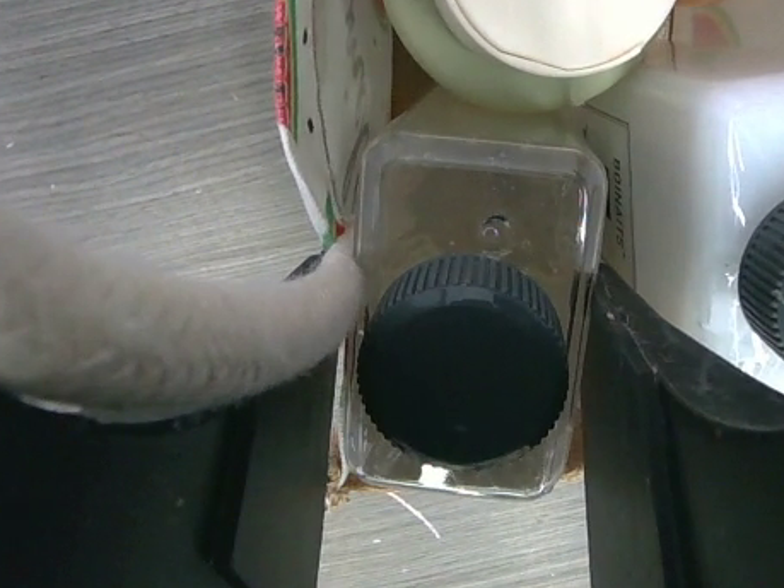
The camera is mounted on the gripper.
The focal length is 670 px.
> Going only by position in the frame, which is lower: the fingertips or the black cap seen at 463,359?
the black cap seen at 463,359
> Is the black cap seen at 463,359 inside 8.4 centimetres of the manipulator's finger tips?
yes
